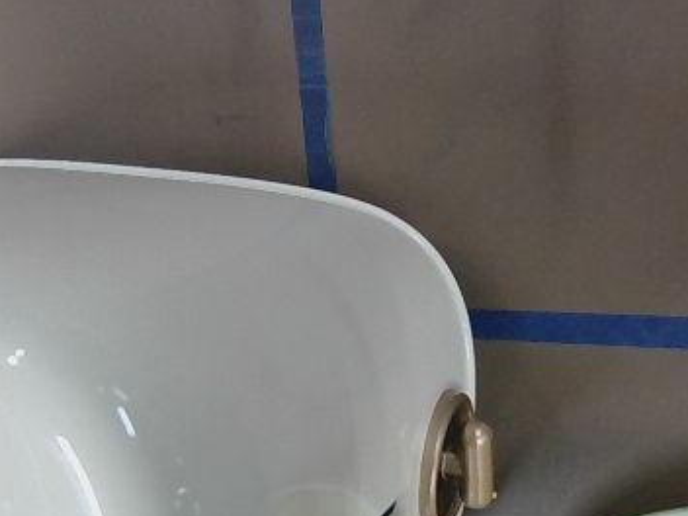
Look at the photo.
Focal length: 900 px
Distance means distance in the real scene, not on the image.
* **the spot at pixel (x=206, y=286) to the spot at pixel (x=604, y=477) dist:** 6.4 inches
* **further back: the spot at pixel (x=65, y=372) or the spot at pixel (x=483, y=382):** The spot at pixel (x=483, y=382)
* **the spot at pixel (x=206, y=286)-the spot at pixel (x=604, y=477) closer to camera:** The spot at pixel (x=206, y=286)
* **the spot at pixel (x=624, y=94) distance from viewpoint:** 10.0 inches
